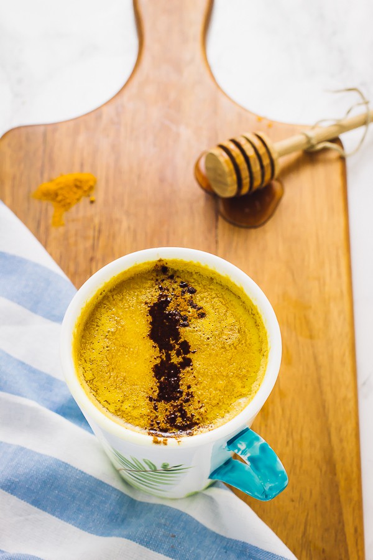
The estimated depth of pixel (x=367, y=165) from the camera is 20.8 in.
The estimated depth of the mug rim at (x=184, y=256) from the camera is 14.8 in.
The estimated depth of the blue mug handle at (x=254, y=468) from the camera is 13.5 in.
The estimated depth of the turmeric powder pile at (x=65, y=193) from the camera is 18.5 in.
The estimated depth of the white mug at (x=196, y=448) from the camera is 13.3 in.
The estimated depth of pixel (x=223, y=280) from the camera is 14.8 in.
